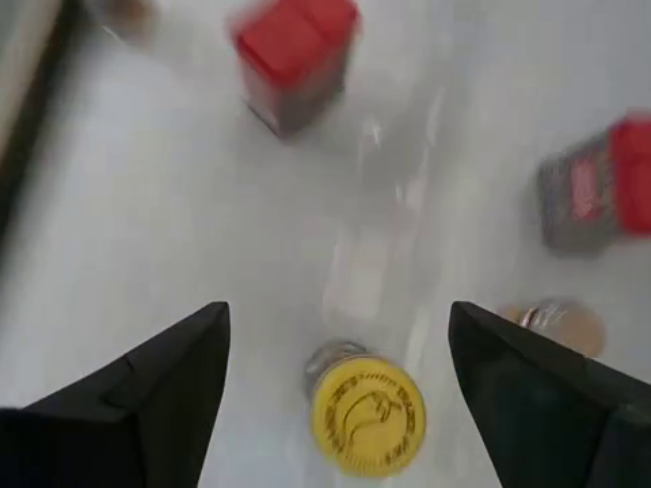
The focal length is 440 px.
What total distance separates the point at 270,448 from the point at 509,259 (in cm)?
20.7

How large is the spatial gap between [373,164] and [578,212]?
0.435ft

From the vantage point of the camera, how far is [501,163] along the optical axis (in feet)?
1.05

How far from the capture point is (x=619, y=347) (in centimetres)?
30.9

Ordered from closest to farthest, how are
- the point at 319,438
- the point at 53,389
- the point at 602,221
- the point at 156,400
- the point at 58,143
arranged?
1. the point at 156,400
2. the point at 319,438
3. the point at 602,221
4. the point at 53,389
5. the point at 58,143

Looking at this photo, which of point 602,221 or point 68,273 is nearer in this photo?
point 602,221

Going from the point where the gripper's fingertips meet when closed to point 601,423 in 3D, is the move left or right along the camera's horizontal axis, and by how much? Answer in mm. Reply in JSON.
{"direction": "right", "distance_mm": 33}

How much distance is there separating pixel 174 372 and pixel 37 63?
1.071 feet

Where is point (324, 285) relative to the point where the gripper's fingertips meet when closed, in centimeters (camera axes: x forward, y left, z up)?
(19.2, 0.5, -0.8)

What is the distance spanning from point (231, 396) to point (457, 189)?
212 millimetres

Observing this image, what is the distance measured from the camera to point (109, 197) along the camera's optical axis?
29.9 cm

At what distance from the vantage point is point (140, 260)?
0.968 feet

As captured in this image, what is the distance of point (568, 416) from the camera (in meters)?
0.07

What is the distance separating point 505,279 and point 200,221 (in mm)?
216

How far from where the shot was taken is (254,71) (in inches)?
9.64

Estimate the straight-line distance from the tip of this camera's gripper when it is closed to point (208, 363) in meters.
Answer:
0.04

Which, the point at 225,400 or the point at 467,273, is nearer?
the point at 225,400

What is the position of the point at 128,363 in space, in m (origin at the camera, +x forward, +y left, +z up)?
(0.069, 0.032, -0.019)

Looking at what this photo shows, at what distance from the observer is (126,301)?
0.29m

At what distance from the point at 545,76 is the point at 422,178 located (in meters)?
0.12

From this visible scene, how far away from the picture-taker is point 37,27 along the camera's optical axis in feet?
0.98

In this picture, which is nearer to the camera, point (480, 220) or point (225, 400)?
point (225, 400)

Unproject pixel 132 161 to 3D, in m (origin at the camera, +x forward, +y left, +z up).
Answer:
(0.304, 0.137, 0.058)

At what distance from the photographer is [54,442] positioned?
0.04 metres

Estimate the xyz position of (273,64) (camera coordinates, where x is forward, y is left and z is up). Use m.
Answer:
(0.234, 0.028, 0.096)

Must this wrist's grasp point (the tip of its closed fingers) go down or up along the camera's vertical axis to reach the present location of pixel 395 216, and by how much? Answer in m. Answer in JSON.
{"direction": "up", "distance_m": 0.039}

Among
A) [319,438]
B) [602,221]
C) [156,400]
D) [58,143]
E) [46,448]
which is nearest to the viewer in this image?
[46,448]
